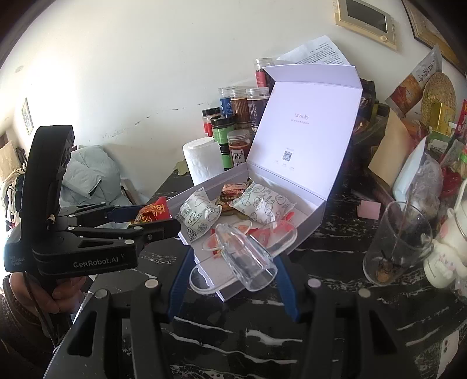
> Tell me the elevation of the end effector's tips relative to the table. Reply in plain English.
The tips are 14.6 cm up.
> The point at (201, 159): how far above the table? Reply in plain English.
It's 9.9 cm up.
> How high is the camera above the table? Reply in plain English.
The camera is at 25.5 cm.
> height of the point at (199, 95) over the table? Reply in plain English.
It's 22.2 cm up.
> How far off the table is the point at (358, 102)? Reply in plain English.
Its height is 21.6 cm.
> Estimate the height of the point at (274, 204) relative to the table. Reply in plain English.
Its height is 4.9 cm.
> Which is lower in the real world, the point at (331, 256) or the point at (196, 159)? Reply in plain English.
The point at (331, 256) is lower.
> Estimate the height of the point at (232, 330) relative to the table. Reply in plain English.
It's 0.0 cm up.
